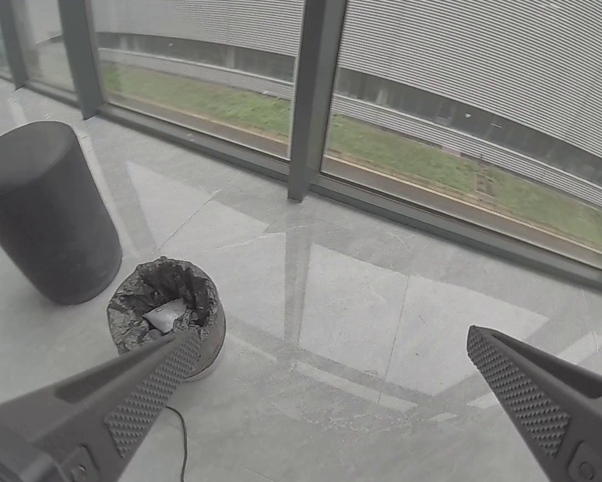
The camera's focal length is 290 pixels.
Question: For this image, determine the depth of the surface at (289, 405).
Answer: It's about 66.5 cm away.

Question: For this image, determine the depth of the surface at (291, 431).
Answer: It's about 61.9 cm away.

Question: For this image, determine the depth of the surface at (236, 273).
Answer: It's about 89.7 cm away.

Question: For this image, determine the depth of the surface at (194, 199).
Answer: It's about 108.9 cm away.

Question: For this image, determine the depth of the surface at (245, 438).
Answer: It's about 60.1 cm away.

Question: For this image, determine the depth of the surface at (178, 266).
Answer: It's about 60.6 cm away.

